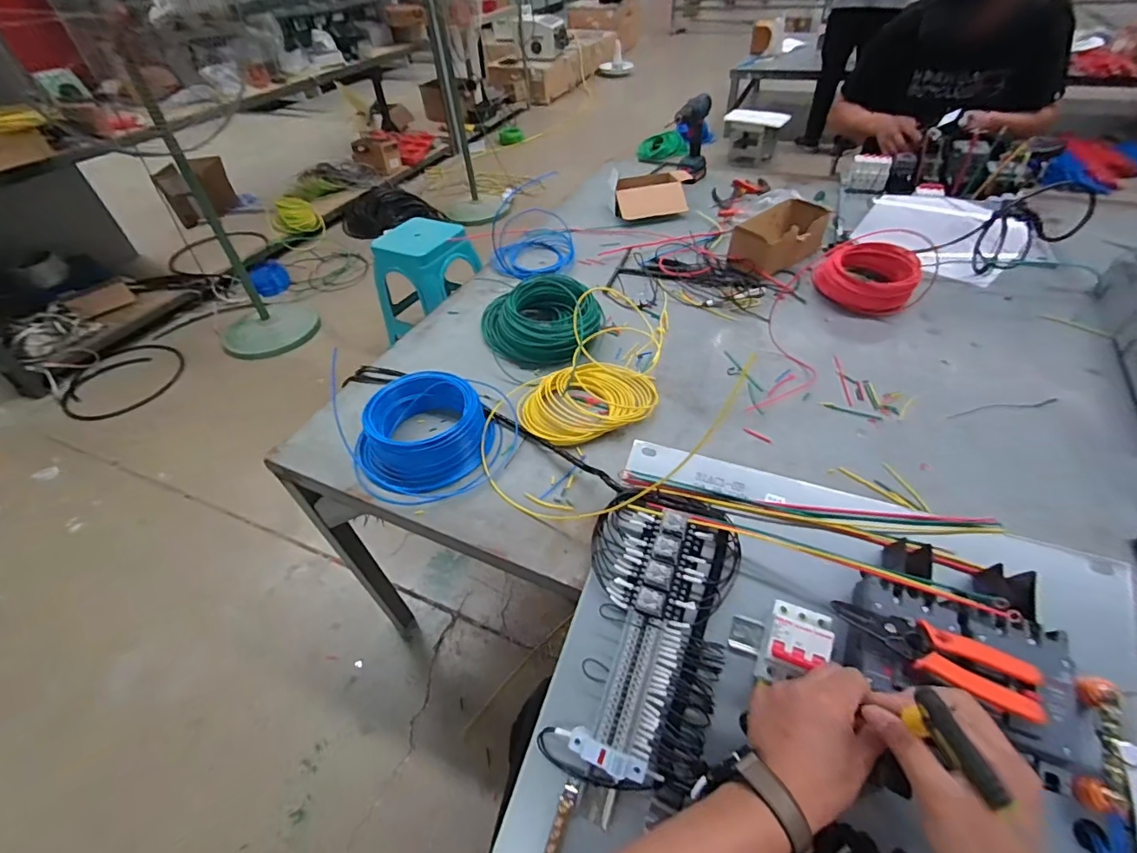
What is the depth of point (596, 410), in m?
0.801
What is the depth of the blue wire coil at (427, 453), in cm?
77.2
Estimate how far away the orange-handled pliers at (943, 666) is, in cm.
44.0
